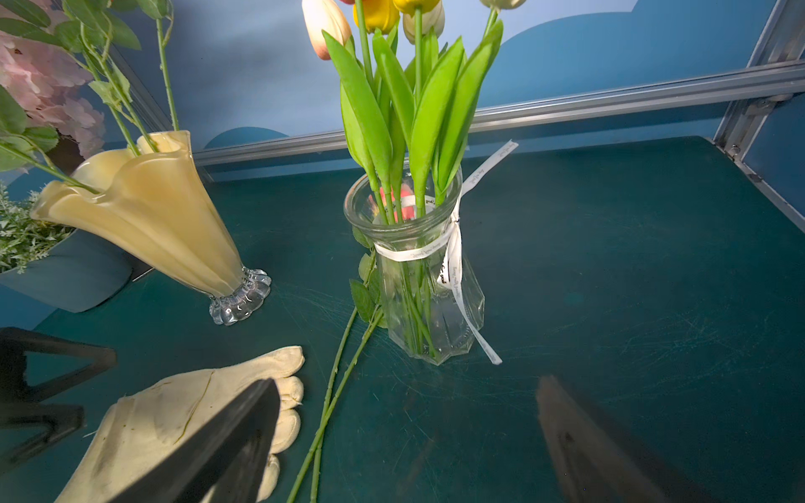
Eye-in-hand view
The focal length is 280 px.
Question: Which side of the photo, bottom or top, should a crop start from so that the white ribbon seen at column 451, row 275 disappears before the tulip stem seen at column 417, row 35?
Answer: Bottom.

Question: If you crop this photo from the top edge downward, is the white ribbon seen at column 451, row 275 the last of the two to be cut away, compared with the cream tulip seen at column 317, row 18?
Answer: Yes.

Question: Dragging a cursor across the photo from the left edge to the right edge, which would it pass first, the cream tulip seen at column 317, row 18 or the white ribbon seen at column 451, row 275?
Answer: The cream tulip.

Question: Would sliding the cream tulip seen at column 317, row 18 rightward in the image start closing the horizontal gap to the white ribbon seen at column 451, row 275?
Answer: Yes.

